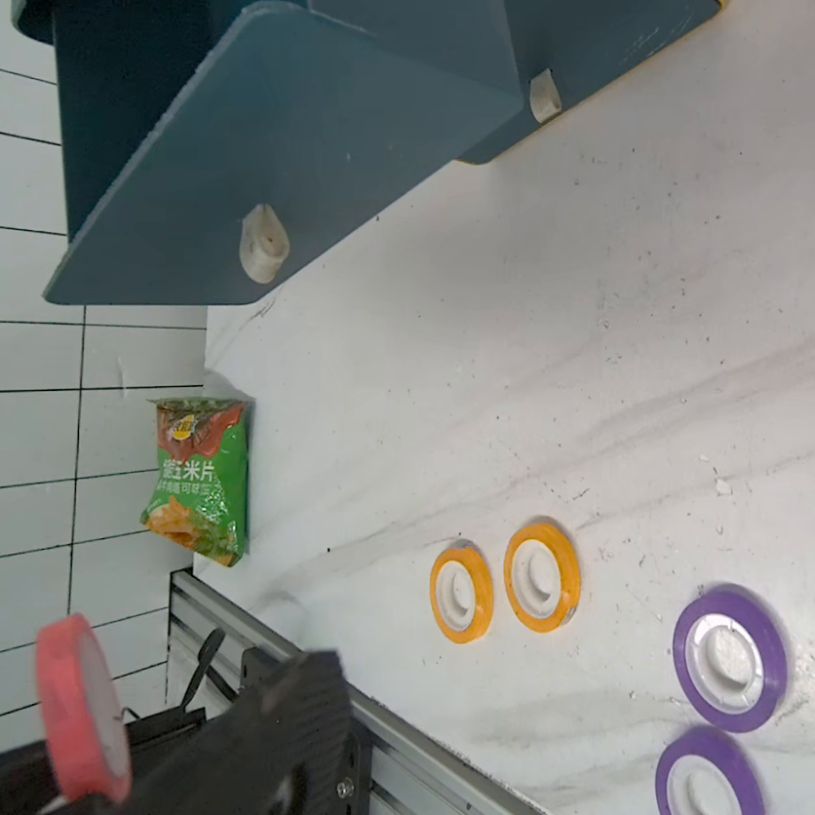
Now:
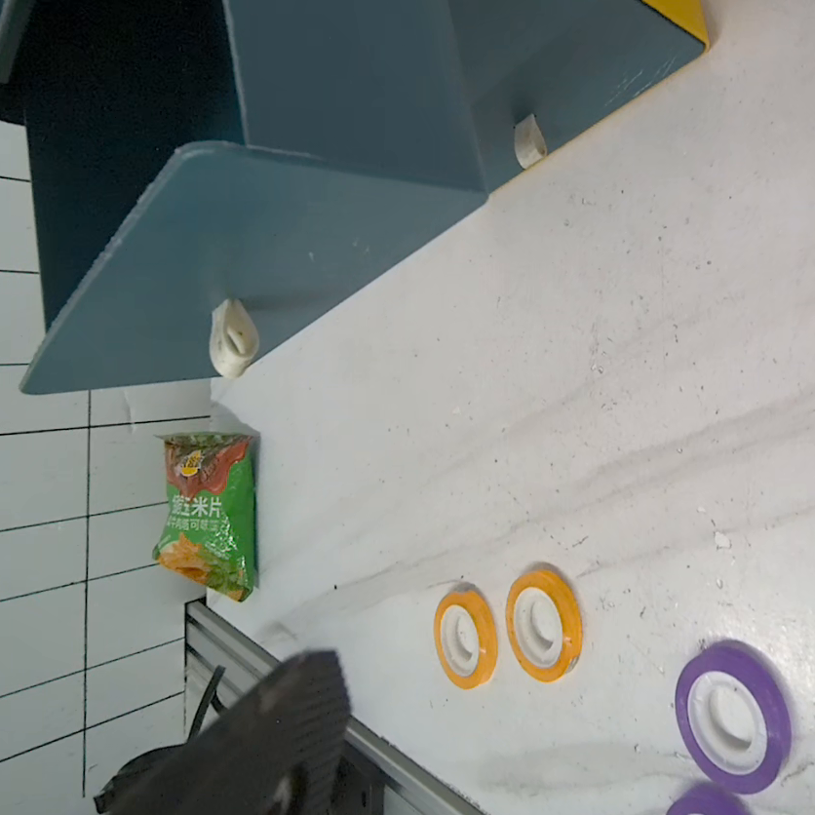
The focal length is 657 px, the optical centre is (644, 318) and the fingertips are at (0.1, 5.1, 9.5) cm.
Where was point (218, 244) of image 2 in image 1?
[263, 134]
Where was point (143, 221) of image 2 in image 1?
[197, 93]
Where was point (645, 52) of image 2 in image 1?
[663, 7]
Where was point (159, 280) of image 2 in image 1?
[197, 175]
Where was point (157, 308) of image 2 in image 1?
[189, 212]
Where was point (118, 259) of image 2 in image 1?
[164, 141]
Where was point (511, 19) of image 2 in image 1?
out of view
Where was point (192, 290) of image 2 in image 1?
[227, 191]
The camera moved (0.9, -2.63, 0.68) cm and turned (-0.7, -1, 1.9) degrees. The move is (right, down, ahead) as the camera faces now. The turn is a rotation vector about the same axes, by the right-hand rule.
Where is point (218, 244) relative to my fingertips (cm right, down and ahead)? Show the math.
Match in image 1: (263, 134)
Lens distortion: small
Corrected for the turn = (263, 134) rotated by (0.7, 1, -1.9) degrees = (271, 140)
Shift in y = 140 − 244 = -104 px
Pixels from centre = 140 − 318 = -178 px
Depth = (focal length × move down − pixels from centre × move ahead) / shift = (657 × (-2.63) − (-178) × 0.68) / (-104) = (-1727.91 − (-121.04)) / (-104) = -1606.87 / (-104) = 15.5 cm
Right of the camera ≈ -10.0 cm
Down from the camera ≈ -1.6 cm
From the fingertips = (right, down, depth) − fingertips = (-10.0, -1.6, 15.5) − (0.1, 5.1, 9.5) = (-10.1, -6.7, 6.0) cm
Would the fingertips close on that exact spot? no
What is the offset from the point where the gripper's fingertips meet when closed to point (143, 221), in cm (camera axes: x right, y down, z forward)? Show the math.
Match in image 1: (197, 93)
Lens distortion: small
Corrected for the turn = (197, 93) rotated by (0.7, 1, -1.9) degrees = (205, 101)
Shift in y = 101 − 221 = -120 px
Pixels from centre = 101 − 318 = -217 px
Depth = (focal length × move down − pixels from centre × move ahead) / shift = (657 × (-2.63) − (-217) × 0.68) / (-120) = (-1727.91 − (-147.56)) / (-120) = -1580.35 / (-120) = 13.2 cm
Right of the camera ≈ -10.1 cm
Down from the camera ≈ -1.8 cm
From the fingertips = (right, down, depth) − fingertips = (-10.1, -1.8, 13.2) − (0.1, 5.1, 9.5) = (-10.2, -6.9, 3.7) cm
Would the fingertips close on that exact spot? no
